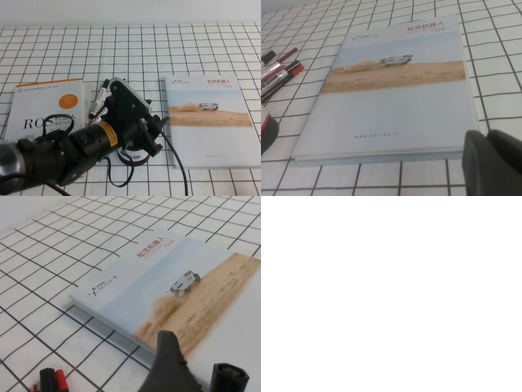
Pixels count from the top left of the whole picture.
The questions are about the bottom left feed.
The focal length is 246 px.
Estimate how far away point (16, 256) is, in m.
0.456
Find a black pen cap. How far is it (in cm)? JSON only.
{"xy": [228, 378], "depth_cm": 12.1}
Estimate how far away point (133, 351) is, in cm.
28.2
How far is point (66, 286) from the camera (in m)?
0.379
